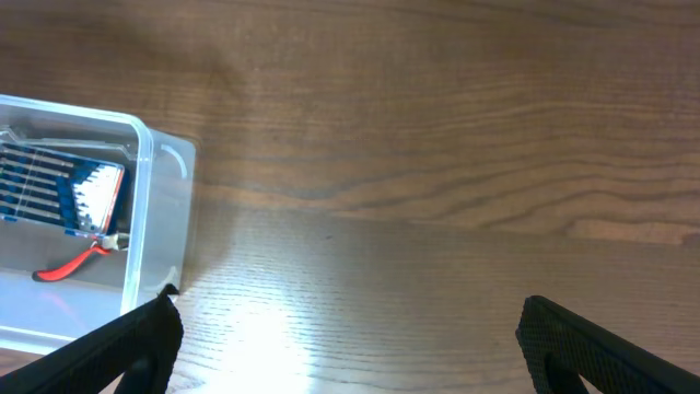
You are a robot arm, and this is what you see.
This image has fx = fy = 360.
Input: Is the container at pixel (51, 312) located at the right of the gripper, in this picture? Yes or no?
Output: No.
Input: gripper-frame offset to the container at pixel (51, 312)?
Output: Left 12.1 inches / down 7.5 inches / forward 8.2 inches.
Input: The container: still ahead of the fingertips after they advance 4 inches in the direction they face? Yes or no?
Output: Yes.
